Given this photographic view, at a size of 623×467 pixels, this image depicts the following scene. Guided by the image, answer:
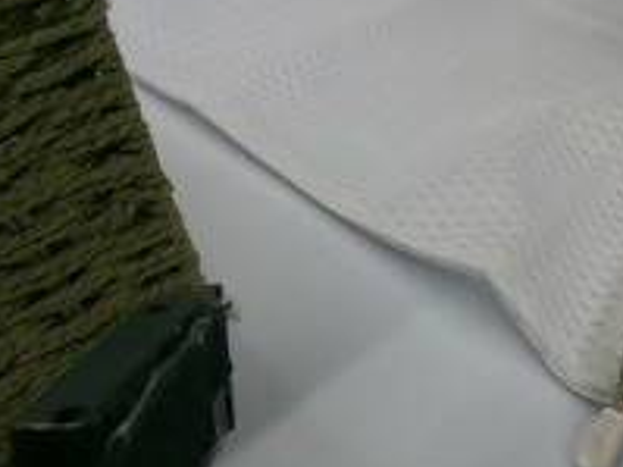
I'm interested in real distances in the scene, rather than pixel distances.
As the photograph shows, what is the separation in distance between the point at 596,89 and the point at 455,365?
17.0cm

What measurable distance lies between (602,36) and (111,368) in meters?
0.329

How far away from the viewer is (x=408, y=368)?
20.1 cm

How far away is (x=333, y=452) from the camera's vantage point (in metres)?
0.183

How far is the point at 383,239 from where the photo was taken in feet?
0.784

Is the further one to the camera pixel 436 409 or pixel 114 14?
pixel 114 14

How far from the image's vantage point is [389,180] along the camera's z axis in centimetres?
26.2

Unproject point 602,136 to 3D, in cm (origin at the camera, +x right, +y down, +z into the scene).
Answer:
(12.2, -4.1, 27.3)

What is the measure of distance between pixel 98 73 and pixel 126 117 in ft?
0.039

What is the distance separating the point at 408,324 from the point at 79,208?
10.0 centimetres

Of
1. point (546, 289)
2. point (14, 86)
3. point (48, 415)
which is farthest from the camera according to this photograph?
point (546, 289)

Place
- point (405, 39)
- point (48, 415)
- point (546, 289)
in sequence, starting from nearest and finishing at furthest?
1. point (48, 415)
2. point (546, 289)
3. point (405, 39)

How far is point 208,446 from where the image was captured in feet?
0.294

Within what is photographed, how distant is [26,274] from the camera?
16.5cm

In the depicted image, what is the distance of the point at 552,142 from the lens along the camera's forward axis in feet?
0.894

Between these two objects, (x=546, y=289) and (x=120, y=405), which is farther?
(x=546, y=289)

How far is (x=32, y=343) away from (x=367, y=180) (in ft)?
0.439

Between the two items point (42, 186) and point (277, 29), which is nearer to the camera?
point (42, 186)

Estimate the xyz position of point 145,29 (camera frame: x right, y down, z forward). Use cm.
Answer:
(-7.7, -9.8, 35.2)

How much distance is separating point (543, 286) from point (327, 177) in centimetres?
9.4

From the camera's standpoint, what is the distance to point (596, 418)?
0.181 metres

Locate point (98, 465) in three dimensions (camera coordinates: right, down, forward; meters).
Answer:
(-0.020, 0.022, 0.067)

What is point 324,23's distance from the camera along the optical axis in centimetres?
35.3
